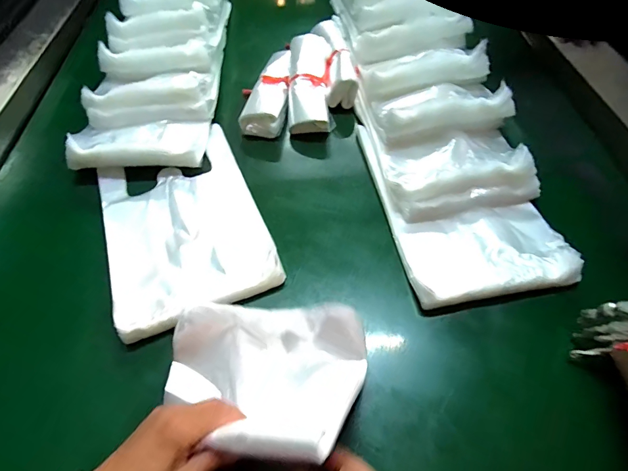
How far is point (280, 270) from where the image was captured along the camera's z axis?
437 millimetres

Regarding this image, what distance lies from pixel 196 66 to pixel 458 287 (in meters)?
0.556

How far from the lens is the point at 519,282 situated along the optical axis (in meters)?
0.415

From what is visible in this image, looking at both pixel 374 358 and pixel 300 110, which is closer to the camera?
pixel 374 358

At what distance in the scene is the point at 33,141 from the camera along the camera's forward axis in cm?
63.1

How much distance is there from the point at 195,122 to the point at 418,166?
35.1cm

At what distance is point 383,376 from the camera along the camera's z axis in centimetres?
38.8

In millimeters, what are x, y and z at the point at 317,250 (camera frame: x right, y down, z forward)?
(5, 20, 481)

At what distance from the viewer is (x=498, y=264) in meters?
0.421

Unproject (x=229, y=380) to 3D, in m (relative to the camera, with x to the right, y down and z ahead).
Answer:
(-0.087, 0.148, 0.379)

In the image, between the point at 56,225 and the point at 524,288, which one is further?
the point at 56,225

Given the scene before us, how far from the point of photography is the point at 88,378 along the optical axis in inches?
18.79

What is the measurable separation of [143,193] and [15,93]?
0.324 metres

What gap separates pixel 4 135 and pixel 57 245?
0.798ft

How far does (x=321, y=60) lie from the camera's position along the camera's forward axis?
0.643 metres

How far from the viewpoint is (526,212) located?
487 millimetres

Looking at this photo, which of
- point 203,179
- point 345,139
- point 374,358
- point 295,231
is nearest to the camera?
point 374,358

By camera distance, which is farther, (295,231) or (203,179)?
(203,179)

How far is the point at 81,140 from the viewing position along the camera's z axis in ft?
1.780

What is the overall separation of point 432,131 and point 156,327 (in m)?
0.454

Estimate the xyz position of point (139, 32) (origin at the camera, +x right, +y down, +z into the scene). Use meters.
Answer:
(-0.314, -0.365, 0.667)

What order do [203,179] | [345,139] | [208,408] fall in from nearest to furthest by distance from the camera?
[208,408], [203,179], [345,139]

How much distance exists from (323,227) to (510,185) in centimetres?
25.0
